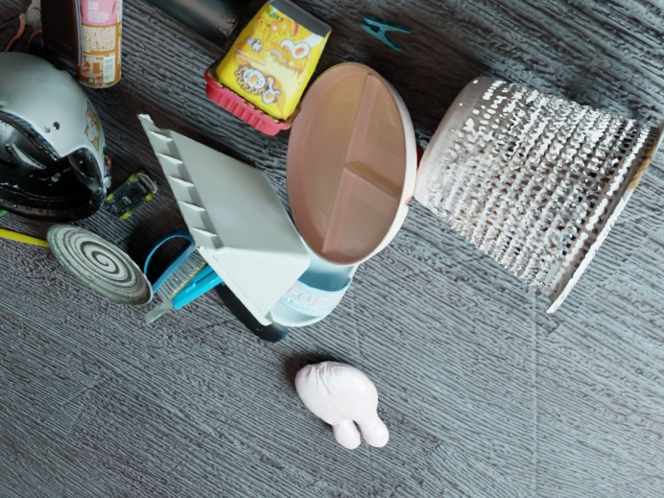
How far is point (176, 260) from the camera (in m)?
1.21
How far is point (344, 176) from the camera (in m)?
0.99
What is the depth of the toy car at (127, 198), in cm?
121.5
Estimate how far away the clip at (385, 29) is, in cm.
98.3
